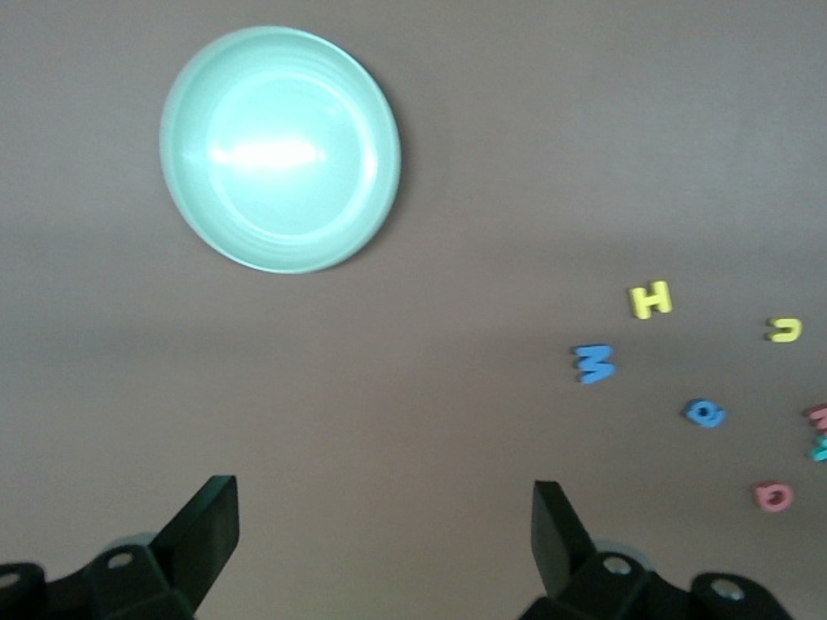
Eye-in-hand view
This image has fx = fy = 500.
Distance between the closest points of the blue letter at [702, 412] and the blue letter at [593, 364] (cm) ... 8.6
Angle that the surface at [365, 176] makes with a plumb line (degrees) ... 70
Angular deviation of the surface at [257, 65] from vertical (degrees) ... 65
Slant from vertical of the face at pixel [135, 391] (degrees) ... 90
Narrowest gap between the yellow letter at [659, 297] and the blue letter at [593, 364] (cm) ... 3.8
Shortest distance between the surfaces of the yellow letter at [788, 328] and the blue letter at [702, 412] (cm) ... 8.0
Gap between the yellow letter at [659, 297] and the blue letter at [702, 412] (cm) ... 9.9
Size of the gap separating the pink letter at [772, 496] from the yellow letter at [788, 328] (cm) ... 15.2
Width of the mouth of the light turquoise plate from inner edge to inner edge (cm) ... 19.1
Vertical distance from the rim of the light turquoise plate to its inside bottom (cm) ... 2.2
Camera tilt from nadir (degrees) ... 13
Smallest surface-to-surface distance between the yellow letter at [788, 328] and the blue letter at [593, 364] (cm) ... 14.9
